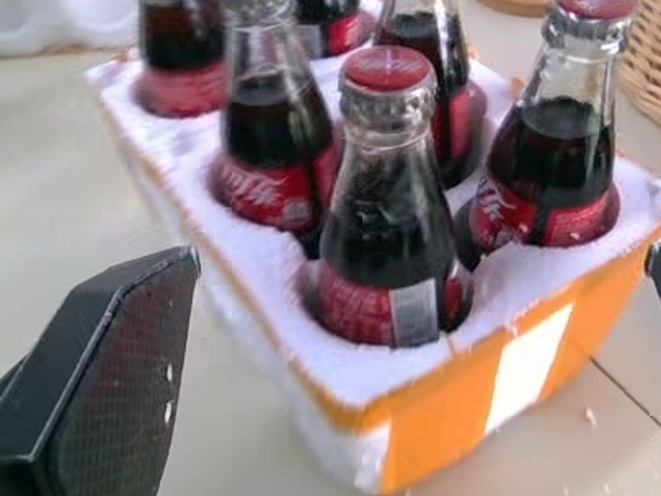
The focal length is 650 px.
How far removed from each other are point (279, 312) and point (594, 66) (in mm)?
136

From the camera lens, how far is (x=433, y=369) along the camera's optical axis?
8.20 inches

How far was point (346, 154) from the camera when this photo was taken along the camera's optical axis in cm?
19.5

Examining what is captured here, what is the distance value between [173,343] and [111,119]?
10.10 inches

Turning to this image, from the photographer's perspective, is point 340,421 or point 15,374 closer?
point 15,374

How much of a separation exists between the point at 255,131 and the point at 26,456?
20.0cm

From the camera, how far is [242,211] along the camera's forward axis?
0.27 metres

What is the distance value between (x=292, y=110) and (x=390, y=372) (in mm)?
104

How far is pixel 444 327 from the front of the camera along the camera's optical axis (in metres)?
0.22

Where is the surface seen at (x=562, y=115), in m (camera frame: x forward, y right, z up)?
(0.221, 0.080, 0.046)

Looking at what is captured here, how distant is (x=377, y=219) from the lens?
199 mm

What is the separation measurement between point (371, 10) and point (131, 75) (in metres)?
0.14

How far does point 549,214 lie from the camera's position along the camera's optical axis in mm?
235

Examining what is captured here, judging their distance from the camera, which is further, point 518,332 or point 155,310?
point 518,332

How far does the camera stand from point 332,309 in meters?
0.22

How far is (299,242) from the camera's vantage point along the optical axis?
10.32 inches

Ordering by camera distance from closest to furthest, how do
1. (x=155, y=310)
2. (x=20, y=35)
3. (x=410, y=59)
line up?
(x=155, y=310)
(x=410, y=59)
(x=20, y=35)

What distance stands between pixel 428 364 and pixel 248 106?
0.12 metres

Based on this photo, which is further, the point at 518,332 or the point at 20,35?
the point at 20,35

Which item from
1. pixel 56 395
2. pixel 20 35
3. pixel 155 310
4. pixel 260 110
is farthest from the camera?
pixel 20 35

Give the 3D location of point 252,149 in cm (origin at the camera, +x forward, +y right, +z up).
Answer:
(24.9, -3.0, 3.8)

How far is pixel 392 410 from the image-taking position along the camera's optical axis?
0.21 meters

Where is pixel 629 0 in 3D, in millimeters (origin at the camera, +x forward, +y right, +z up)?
(205, 97, 80)
